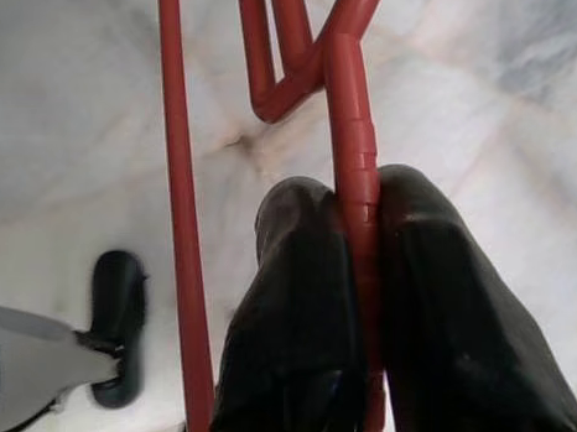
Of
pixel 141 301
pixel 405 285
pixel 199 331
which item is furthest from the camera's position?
pixel 141 301

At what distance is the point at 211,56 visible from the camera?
2.077 ft

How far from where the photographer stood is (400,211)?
0.249ft

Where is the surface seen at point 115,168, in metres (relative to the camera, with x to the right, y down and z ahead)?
(-0.217, -0.059, 0.619)

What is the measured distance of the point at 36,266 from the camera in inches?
23.99

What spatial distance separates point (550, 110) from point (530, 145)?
2.24 inches

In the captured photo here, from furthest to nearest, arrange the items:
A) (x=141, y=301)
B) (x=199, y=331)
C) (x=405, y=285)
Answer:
(x=141, y=301), (x=199, y=331), (x=405, y=285)

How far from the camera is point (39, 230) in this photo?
2.002 feet

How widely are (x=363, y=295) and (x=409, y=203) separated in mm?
16

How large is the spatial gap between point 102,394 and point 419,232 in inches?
24.22

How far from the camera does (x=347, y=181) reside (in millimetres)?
82

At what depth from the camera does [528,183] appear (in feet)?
2.195

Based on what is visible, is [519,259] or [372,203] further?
[519,259]

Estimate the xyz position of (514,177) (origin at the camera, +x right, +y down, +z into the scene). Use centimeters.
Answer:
(30.2, -5.1, 66.7)

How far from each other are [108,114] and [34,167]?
11.2 cm

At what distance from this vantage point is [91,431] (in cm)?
61.1

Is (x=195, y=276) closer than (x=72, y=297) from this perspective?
Yes

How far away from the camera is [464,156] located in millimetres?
661

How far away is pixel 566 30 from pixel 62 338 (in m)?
0.730

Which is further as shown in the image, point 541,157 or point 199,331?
point 541,157

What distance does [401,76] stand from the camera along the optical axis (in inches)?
25.82

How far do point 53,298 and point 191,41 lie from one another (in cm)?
36.6

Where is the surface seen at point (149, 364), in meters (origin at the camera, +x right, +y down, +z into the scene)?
(-0.173, 0.184, 0.617)
